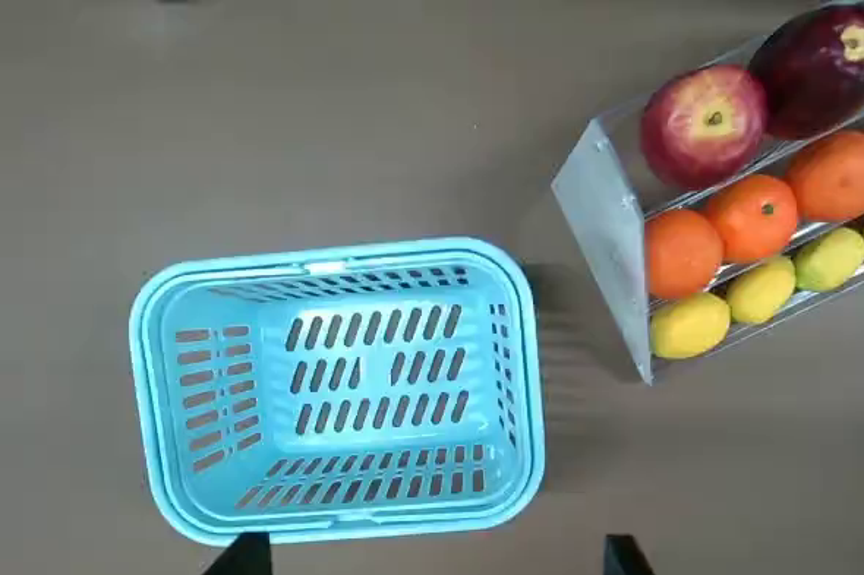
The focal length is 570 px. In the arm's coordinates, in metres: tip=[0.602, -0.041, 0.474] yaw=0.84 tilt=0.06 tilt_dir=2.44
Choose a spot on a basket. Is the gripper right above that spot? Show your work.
Basket: pixel (340, 262)
Spot straight below the gripper: (471, 378)
Gap right in the image ≈ -0.100 m
Gap up in the image ≈ 0.108 m
Image right, in the arm's axes = (cos(yaw), sin(yaw)) = (cos(0.84), sin(0.84)) = (0.667, 0.745)
Image up, in the arm's axes = (-sin(yaw), cos(yaw)) = (-0.745, 0.667)
Move = gap right * image right + gap up * image up = -0.100 * (0.667, 0.745) + 0.108 * (-0.745, 0.667) = (-0.147, -0.002) m
New position = tip + move = (0.602, -0.041) + (-0.147, -0.002) = (0.455, -0.043) m
Length of the move = sqrt((-0.147)^2 + (-0.002)^2) = 0.147 m
Lined up (within 0.02 m)? 0.147 >= 0.02, so no
